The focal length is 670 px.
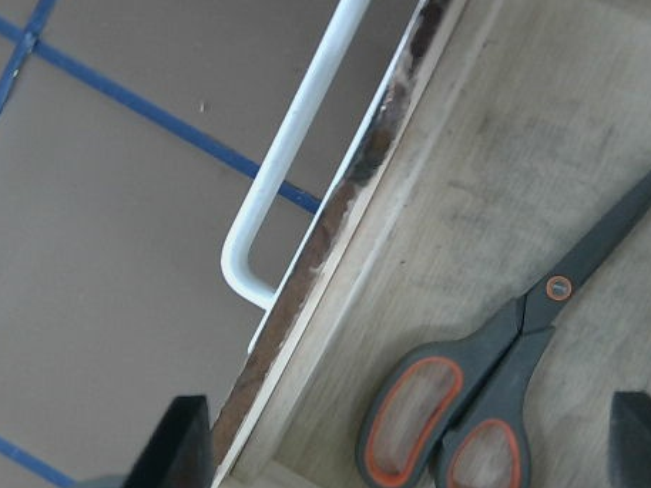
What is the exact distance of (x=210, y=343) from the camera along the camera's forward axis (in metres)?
0.424

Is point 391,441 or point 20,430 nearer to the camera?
point 391,441

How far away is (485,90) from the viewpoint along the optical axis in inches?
11.35

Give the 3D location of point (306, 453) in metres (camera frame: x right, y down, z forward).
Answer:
(-0.008, 0.095, 0.303)

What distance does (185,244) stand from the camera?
0.421 meters

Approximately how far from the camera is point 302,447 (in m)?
0.303

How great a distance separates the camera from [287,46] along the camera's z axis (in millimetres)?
407

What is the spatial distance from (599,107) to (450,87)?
73 mm

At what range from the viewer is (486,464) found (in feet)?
0.944

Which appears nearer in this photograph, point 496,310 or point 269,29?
point 496,310

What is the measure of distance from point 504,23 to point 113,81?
24.7 centimetres

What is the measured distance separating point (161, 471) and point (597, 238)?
0.730 ft

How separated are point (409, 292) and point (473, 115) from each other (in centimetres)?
8.3

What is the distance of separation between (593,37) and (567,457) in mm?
182

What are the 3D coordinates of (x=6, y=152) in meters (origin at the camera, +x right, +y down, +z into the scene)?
(-0.199, -0.057, 0.427)

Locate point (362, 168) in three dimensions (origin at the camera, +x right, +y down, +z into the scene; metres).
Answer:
(0.014, -0.028, 0.245)

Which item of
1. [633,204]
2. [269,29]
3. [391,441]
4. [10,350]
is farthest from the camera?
[10,350]

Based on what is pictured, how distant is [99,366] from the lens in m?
0.432

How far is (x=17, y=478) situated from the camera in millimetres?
442

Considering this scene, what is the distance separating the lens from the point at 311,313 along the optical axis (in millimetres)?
248

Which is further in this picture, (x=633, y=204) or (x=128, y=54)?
(x=128, y=54)

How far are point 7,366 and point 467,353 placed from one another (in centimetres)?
30.7

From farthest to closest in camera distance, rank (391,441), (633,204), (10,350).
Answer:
(10,350) → (391,441) → (633,204)
